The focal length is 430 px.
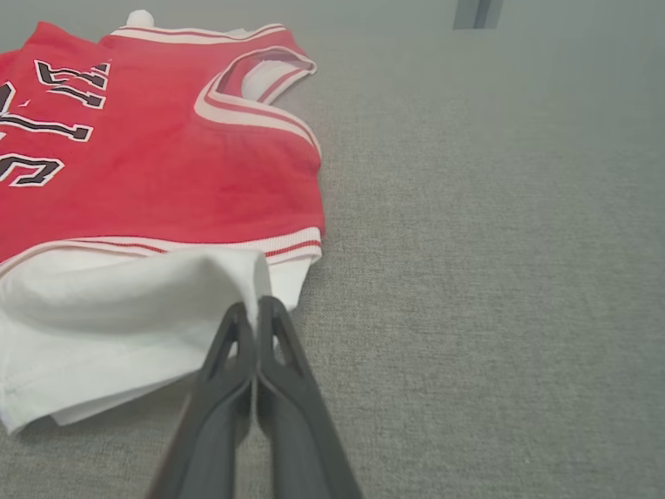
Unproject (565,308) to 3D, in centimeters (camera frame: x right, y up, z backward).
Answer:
(8.6, -2.3, -17.7)

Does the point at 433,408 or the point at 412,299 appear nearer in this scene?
the point at 433,408

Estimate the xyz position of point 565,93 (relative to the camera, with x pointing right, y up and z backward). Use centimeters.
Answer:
(14.3, 9.7, -30.2)

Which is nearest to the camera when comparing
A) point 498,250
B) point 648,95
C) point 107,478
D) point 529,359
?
point 107,478

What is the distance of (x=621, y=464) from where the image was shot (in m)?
0.141

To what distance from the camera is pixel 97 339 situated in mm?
127

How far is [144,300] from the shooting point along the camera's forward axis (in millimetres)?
118

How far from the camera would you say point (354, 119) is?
26.1 cm

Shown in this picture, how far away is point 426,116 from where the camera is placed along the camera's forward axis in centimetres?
26.8

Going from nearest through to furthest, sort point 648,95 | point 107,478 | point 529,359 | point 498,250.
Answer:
point 107,478, point 529,359, point 498,250, point 648,95

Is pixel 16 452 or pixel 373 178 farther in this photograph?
pixel 373 178

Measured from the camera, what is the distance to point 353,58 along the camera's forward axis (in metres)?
0.334

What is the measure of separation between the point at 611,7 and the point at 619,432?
2.513ft

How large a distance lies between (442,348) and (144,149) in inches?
6.66

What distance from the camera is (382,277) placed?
17.8 centimetres

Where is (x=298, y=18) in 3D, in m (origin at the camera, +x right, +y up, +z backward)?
(-0.054, 0.356, -0.680)

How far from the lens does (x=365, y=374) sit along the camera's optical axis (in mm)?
150

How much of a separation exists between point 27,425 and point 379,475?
11.8 centimetres

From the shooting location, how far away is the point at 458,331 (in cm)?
16.5

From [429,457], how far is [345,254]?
8.2 cm

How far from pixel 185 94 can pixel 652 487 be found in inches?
10.93

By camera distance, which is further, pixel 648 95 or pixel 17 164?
pixel 648 95

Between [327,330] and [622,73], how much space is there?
0.302 m
